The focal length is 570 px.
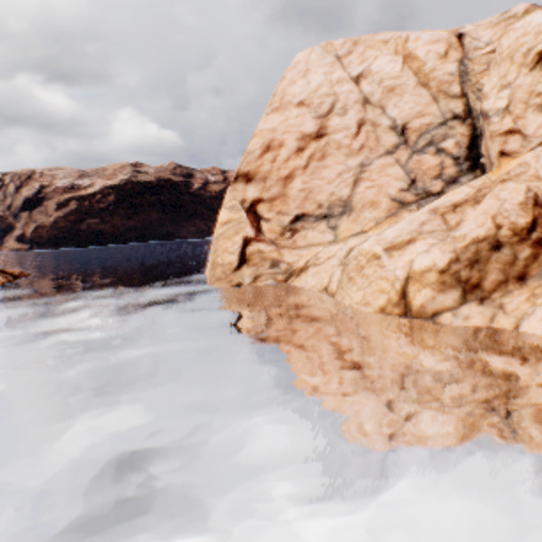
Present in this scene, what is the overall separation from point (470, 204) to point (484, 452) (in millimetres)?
26229

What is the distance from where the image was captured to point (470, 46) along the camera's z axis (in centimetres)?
5714

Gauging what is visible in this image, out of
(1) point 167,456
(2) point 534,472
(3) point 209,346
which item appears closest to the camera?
(2) point 534,472

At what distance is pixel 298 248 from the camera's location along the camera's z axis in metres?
60.0

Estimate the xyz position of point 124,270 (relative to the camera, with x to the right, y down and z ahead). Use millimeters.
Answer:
(-17665, -732, 71413)

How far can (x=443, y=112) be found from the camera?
58216mm

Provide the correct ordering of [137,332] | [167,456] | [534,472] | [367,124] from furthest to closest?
[367,124], [137,332], [167,456], [534,472]

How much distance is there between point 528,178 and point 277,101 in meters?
37.3

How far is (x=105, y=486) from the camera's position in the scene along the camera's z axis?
1909 centimetres

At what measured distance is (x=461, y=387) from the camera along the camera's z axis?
24.8 meters

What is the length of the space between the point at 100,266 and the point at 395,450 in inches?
2486

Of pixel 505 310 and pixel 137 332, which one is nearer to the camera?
pixel 505 310

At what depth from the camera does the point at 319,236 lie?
61.4m

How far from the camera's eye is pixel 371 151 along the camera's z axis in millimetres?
61824

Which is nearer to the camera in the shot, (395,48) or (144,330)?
(144,330)

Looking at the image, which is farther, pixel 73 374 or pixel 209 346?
pixel 209 346

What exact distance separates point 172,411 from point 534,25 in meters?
43.8

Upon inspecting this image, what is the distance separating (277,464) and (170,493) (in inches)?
133

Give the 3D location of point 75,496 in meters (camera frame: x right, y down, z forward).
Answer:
(-5.73, 6.45, 18.61)

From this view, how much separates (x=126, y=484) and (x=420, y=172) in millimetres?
47708

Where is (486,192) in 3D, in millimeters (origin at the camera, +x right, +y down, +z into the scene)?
(16615, -6227, 42297)

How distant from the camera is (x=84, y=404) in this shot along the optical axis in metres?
26.3

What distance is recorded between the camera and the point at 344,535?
1550cm
